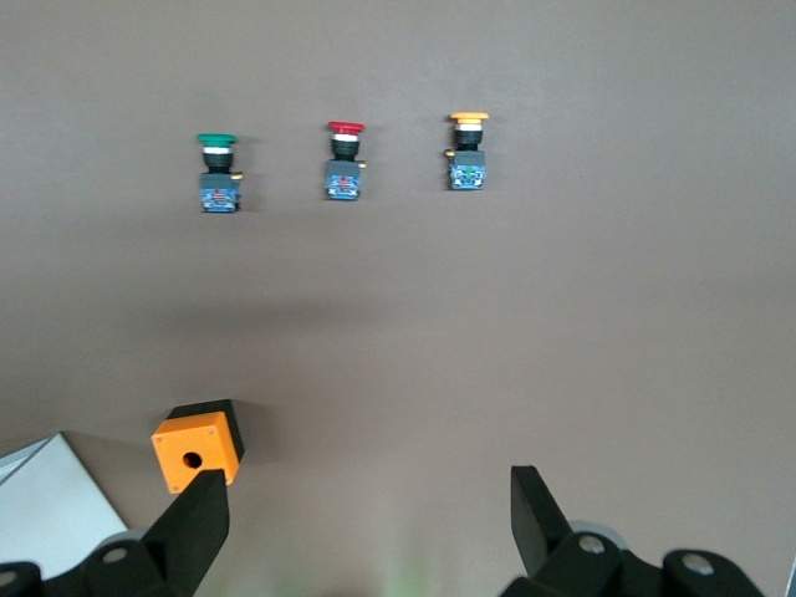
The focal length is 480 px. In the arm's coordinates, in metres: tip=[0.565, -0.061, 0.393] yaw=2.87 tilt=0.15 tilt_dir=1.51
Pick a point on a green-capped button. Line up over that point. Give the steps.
Green-capped button: at (217, 168)
Where the gripper would land: (376, 261)
Offset right in the picture ≈ -0.160 m
Offset up in the picture ≈ 0.105 m
Picture right, in the arm's axes = (cos(yaw), sin(yaw)) = (cos(2.87), sin(2.87)) = (-0.963, 0.268)
Picture up, in the arm's axes = (-sin(yaw), cos(yaw)) = (-0.268, -0.963)
Move = offset right · picture right + offset up · picture up = -0.160 · (-0.963, 0.268) + 0.105 · (-0.268, -0.963) = (0.126, -0.144) m
New position = tip + move = (0.565, -0.061) + (0.126, -0.144) = (0.691, -0.205) m
Length of the move = √(0.126² + (-0.144)²) = 0.191 m
Already lined up (within 0.02 m)? 0.191 ≥ 0.02, so no
